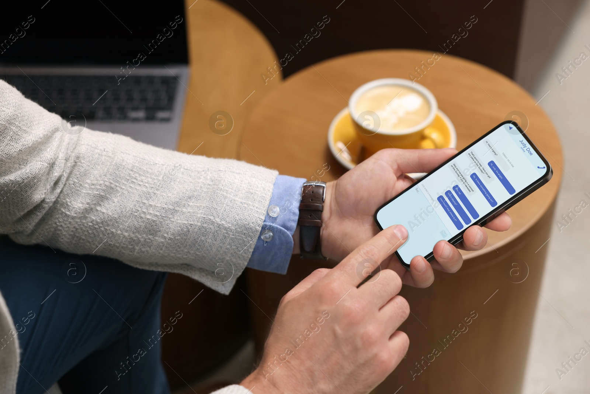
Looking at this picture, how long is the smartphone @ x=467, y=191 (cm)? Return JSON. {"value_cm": 14.8}
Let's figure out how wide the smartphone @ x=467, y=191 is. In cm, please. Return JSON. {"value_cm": 6.0}
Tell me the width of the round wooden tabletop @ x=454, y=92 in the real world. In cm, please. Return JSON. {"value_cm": 31.6}
